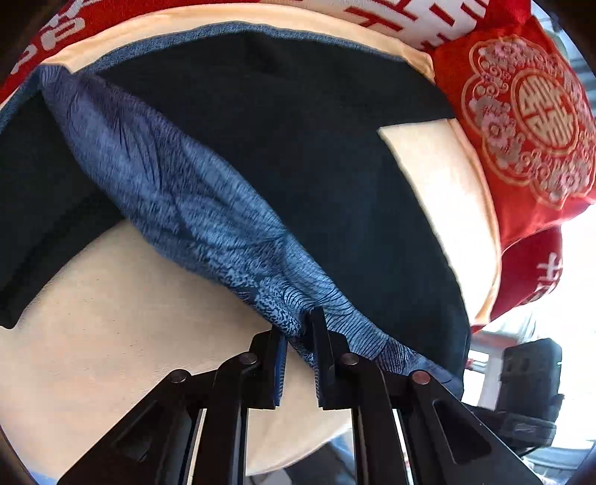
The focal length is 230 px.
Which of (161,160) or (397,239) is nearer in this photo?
(161,160)

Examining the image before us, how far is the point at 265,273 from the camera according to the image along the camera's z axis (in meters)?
0.119

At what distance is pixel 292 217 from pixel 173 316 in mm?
92

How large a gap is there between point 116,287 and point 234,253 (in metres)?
0.073

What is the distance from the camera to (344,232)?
0.148 m

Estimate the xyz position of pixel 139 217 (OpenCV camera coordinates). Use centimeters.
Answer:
(-8.4, -1.8, 9.9)

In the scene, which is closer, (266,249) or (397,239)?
(266,249)

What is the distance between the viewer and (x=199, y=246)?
10.7cm

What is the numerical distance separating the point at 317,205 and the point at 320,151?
0.038m

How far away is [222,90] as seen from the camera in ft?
0.382

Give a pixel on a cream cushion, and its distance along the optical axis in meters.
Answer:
[112, 316], 0.094 meters

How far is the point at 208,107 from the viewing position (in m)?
0.114

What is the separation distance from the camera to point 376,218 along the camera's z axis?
16.2cm

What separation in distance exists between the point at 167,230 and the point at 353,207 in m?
0.116

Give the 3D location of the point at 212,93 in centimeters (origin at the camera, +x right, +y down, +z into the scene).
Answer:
(-5.6, -10.2, 11.4)

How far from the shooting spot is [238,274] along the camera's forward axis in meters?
0.112

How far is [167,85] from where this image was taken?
0.103 m
